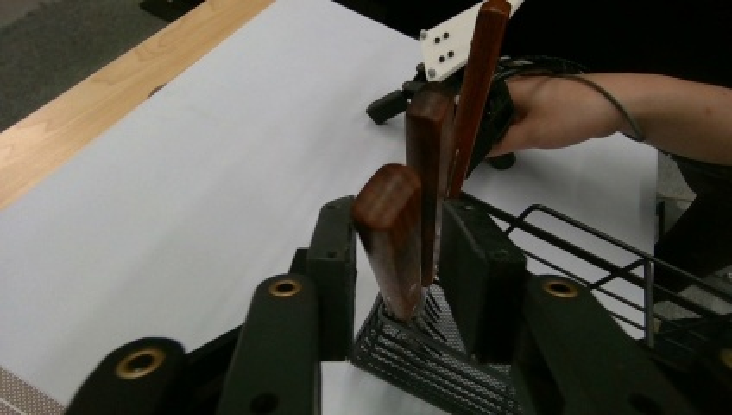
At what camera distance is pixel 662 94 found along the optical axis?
0.901 ft

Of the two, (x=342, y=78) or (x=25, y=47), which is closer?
(x=342, y=78)

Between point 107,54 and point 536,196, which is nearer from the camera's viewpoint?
point 536,196

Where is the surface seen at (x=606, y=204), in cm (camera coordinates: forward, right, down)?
(39.2, 25.3, -0.3)

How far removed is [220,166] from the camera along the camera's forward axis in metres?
0.328

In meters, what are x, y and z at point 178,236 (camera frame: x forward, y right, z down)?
(0.289, -0.145, 0.022)

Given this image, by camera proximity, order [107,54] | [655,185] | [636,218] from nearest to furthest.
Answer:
[636,218] < [655,185] < [107,54]

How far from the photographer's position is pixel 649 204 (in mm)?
404

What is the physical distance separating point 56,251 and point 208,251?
0.103 meters

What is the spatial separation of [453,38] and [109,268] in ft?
0.974

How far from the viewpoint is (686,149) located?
11.49 inches

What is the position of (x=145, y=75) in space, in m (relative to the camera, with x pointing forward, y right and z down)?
(0.393, -0.233, -0.140)

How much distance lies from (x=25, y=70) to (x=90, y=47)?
0.659 ft

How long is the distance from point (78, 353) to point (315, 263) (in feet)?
0.829

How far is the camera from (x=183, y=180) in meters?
0.314

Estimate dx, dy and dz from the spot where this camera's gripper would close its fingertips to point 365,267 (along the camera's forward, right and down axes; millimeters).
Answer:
(194, -10, 41)

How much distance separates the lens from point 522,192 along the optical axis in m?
0.379

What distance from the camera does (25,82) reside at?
116.3 centimetres

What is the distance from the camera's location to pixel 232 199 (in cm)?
31.4

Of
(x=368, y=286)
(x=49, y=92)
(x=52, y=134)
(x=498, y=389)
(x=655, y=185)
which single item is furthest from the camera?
(x=49, y=92)

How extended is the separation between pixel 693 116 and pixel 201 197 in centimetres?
38.3

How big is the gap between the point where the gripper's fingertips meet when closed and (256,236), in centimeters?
21.2

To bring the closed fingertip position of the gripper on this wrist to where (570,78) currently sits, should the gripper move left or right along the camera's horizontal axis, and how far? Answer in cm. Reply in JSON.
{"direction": "right", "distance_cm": 15.4}

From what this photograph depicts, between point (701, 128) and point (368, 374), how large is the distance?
304 mm

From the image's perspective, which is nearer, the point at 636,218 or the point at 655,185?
the point at 636,218

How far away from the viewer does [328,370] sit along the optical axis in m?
0.261

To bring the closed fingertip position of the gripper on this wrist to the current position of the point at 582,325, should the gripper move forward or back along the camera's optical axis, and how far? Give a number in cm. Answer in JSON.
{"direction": "back", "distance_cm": 5.4}
